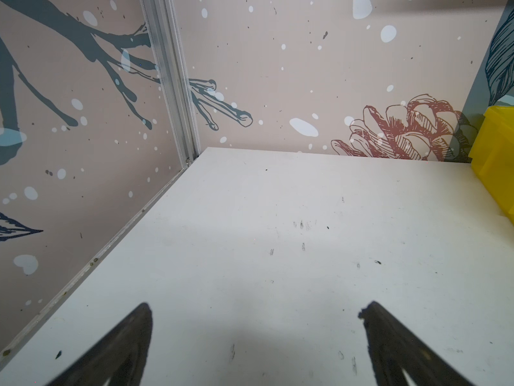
The lateral correction needed for the yellow plastic bin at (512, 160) is to the right.
Moving straight along its axis, the tool tip reaches the level of the yellow plastic bin after 0.214 m.
